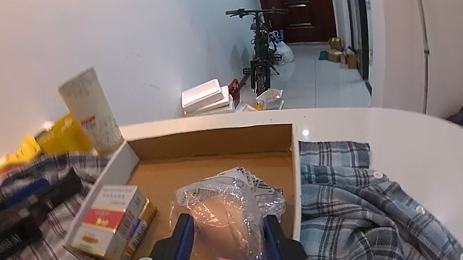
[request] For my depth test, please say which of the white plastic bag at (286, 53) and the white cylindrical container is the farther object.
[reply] white plastic bag
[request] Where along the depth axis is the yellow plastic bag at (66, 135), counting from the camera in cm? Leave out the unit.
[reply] 38.2
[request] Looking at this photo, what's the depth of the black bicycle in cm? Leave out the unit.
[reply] 218.6
